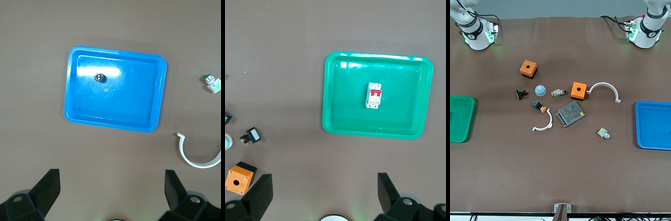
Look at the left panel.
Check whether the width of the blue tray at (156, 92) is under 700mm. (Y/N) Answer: Y
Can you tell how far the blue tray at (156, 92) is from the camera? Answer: 0.611m
